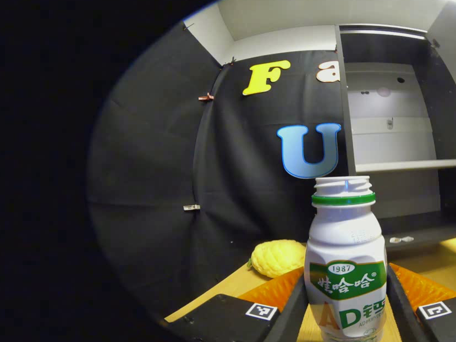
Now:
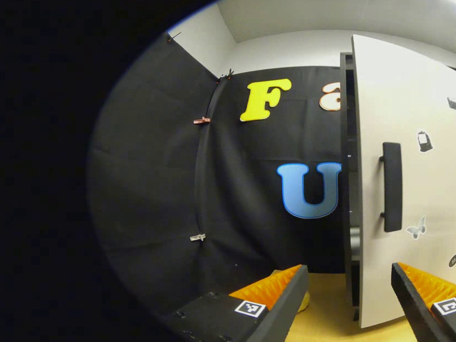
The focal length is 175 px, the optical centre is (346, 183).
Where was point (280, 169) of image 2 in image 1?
[280, 131]
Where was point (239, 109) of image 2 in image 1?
[241, 86]
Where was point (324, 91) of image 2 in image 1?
[320, 68]
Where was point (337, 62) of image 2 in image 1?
[331, 45]
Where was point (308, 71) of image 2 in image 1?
[305, 54]
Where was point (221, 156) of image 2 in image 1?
[223, 126]
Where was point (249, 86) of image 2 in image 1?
[251, 67]
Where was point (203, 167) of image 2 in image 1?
[204, 138]
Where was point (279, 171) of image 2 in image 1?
[279, 133]
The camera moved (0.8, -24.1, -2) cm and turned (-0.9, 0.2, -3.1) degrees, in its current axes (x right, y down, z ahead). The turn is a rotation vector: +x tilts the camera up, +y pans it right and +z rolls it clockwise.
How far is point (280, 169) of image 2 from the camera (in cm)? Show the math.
Match in image 1: (280, 131)
Lens distortion: too large to triangulate
Depth ≈ 81.5 cm
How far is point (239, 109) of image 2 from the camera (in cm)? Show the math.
Match in image 1: (241, 86)
Lens distortion: too large to triangulate
Depth ≈ 78.6 cm
